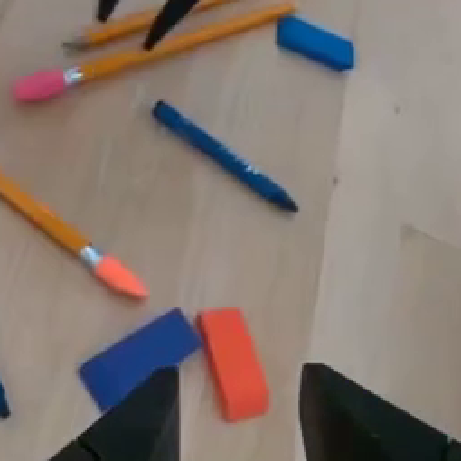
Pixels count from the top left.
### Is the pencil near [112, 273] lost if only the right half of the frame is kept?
Yes.

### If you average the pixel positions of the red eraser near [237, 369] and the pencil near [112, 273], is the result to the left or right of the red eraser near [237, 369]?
Left.

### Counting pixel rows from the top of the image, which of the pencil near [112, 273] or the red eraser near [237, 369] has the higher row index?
The red eraser.

